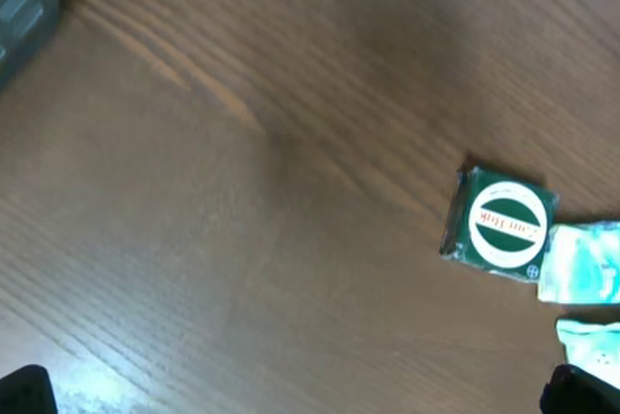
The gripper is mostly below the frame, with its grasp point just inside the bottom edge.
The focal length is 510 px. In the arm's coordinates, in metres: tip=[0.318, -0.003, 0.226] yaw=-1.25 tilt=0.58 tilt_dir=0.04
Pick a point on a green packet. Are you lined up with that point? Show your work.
Green packet: at (500, 216)
Where the gripper would land: (228, 305)
Error right in the image ≈ 0.173 m
Error up in the image ≈ 0.058 m
Image right, in the arm's axes = (cos(yaw), sin(yaw)) = (cos(-1.25), sin(-1.25)) = (0.315, -0.949)
Image up, in the arm's axes = (-sin(yaw), cos(yaw)) = (0.949, 0.315)
Move = error right · image right + error up · image up = 0.173 · (0.315, -0.949) + 0.058 · (0.949, 0.315) = (0.110, -0.146) m
Target = tip + move = (0.318, -0.003) + (0.110, -0.146) = (0.428, -0.149) m
Length of the move = √(0.110² + (-0.146)²) = 0.183 m
Lined up (within 0.02 m)? 0.183 ≥ 0.02, so no
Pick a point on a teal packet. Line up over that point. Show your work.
Teal packet: at (597, 271)
Where the gripper would land: (228, 305)
Error right in the image ≈ 0.238 m
Error up in the image ≈ 0.023 m
Image right, in the arm's axes = (cos(yaw), sin(yaw)) = (cos(-1.25), sin(-1.25)) = (0.315, -0.949)
Image up, in the arm's axes = (-sin(yaw), cos(yaw)) = (0.949, 0.315)
Move = error right · image right + error up · image up = 0.238 · (0.315, -0.949) + 0.023 · (0.949, 0.315) = (0.097, -0.219) m
Target = tip + move = (0.318, -0.003) + (0.097, -0.219) = (0.415, -0.222) m
Length of the move = √(0.097² + (-0.219)²) = 0.240 m
Lined up already (within 0.02 m)? 0.240 ≥ 0.02, so no
